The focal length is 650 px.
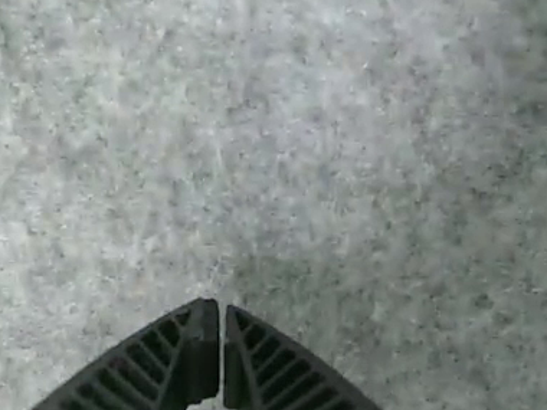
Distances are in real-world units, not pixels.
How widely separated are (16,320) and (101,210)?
1.17 inches

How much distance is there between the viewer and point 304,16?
0.477 feet

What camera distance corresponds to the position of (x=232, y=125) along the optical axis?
0.470 feet

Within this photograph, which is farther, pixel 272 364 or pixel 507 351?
pixel 507 351

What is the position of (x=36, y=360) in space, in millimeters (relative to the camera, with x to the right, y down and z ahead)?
(-51, 33, 139)

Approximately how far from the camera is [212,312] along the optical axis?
0.129 meters

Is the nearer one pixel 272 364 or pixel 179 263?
pixel 272 364

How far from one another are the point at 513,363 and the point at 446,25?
7.4cm

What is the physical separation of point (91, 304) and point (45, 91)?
4.9 centimetres

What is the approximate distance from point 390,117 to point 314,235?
0.101 feet

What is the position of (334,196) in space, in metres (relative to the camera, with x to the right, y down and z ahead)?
(0.013, -0.002, 0.141)

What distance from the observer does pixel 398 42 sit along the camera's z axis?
14.4 centimetres

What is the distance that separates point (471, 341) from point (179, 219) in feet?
0.220

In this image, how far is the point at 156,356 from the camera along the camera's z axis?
11.2 cm

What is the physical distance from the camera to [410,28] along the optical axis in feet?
0.473

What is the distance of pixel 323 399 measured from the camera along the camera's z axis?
0.340 feet

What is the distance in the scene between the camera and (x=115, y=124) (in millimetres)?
144

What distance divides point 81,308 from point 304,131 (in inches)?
2.44

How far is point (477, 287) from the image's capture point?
13.7 cm

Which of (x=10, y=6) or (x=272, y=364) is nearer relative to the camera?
(x=272, y=364)

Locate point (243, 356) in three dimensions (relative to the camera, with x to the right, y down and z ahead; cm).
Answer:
(-0.5, 2.6, 11.3)
